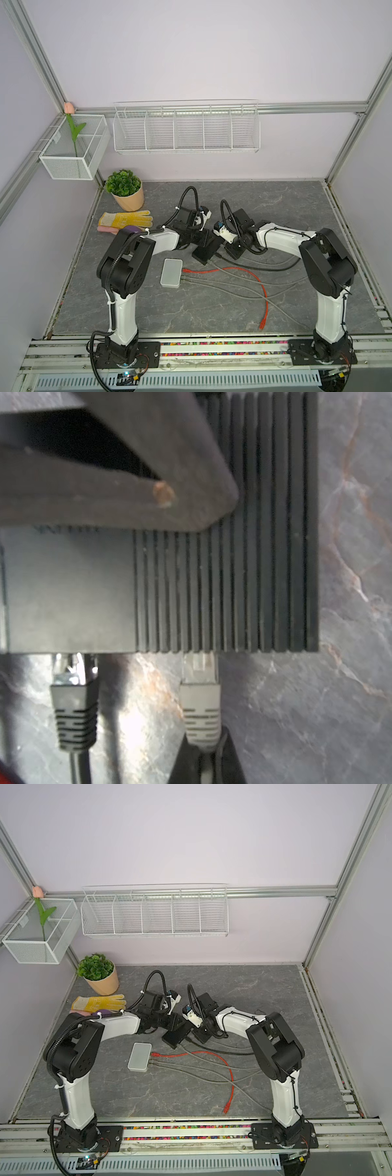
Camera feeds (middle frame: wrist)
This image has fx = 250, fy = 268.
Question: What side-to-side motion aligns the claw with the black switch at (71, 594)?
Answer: 4 centimeters left

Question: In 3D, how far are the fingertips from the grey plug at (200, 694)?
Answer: around 3 centimeters

